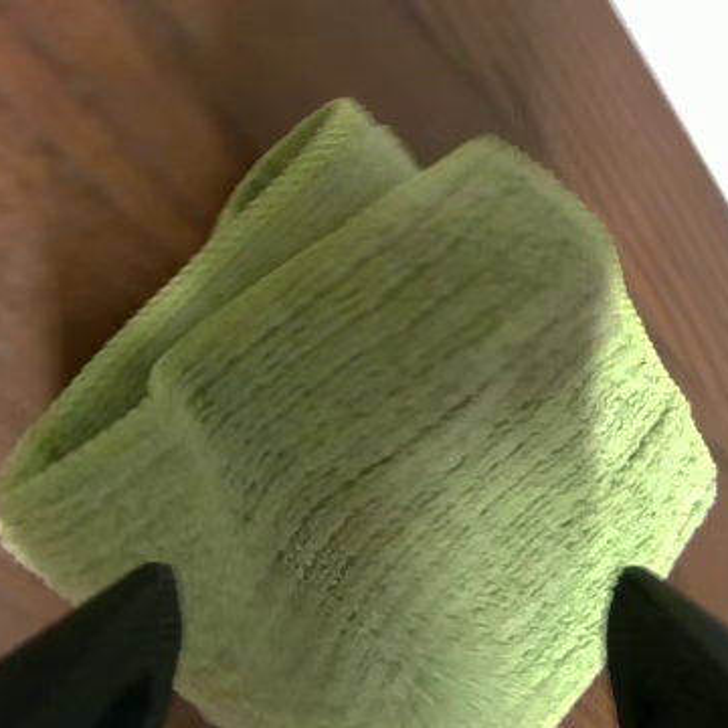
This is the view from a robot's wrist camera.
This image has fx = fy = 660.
(1) What left-right shift would put the TCP in line with the green cloth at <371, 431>? Reply in plain English.
Solution: 0.2 cm left or so.
(2) How far ahead along the tool axis is the green cloth from the TCP? Reply in plain English.
Solution: Around 3.8 cm forward.
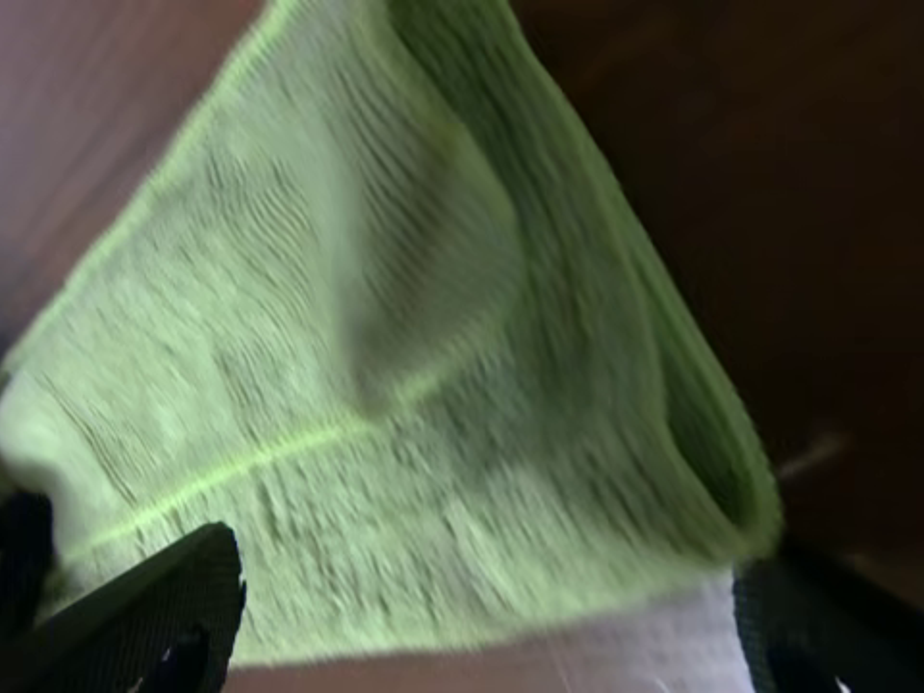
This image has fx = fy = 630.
(3) What left-right shift would put the TCP in line with the green cloth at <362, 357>? Reply in plain English.
Solution: 2.2 cm left or so.
(4) How far ahead along the tool axis is the green cloth from the TCP? Reply in plain English.
Solution: Around 3.5 cm forward.
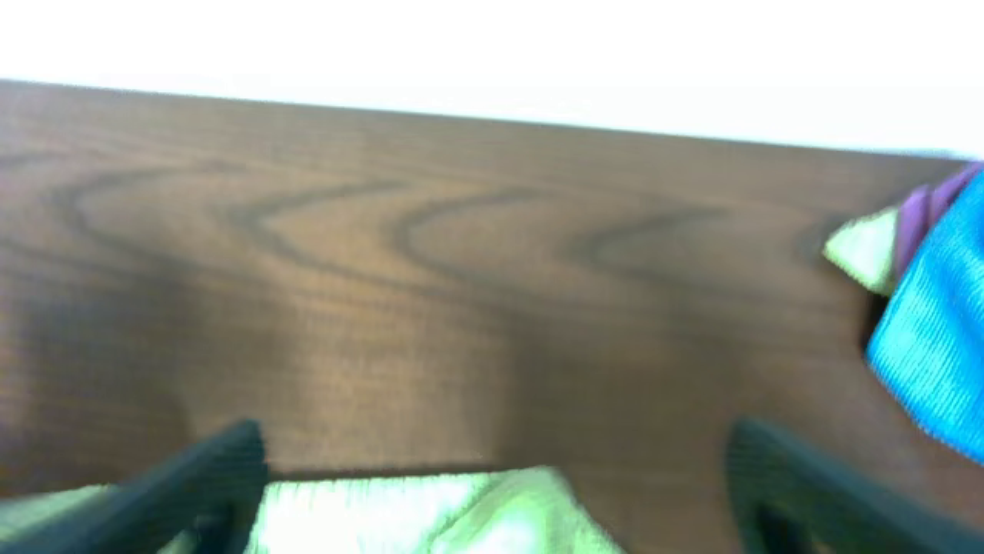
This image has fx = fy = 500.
(5) What left-right shift would put the TCP in line with the blue cloth at <927, 340>? Reply in plain English.
Solution: 20.9 cm right or so.
(6) How far ahead along the tool axis is the purple cloth at <927, 202> from the TCP? Reply in plain English.
Solution: Around 18.5 cm forward.
